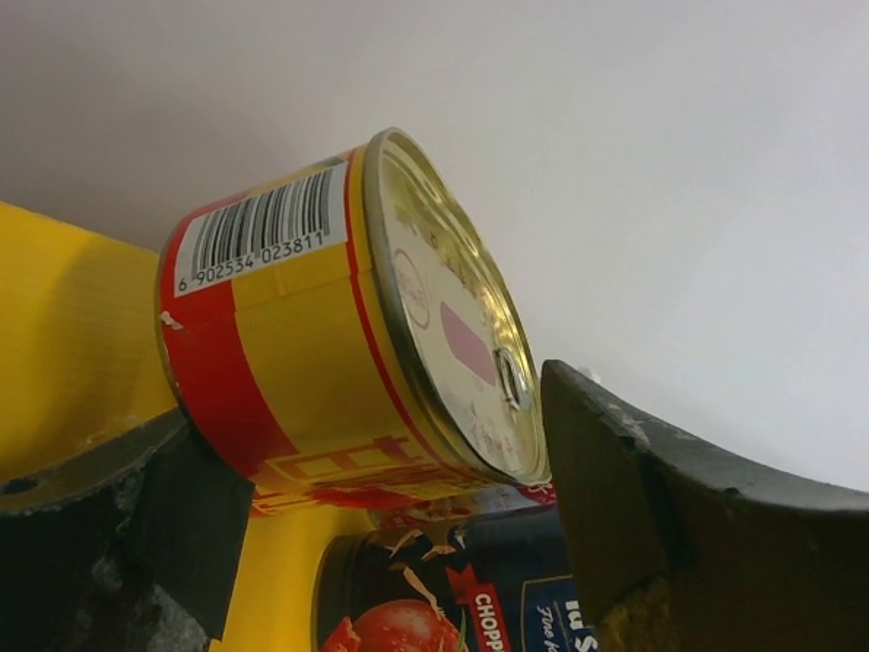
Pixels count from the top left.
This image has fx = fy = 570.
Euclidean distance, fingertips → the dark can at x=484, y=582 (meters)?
0.09 meters away.
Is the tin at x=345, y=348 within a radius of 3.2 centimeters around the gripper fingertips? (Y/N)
N
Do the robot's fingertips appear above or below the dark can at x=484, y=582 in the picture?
In the picture, the robot's fingertips are above the dark can at x=484, y=582.
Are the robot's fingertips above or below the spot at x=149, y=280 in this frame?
In the frame, the robot's fingertips are below the spot at x=149, y=280.
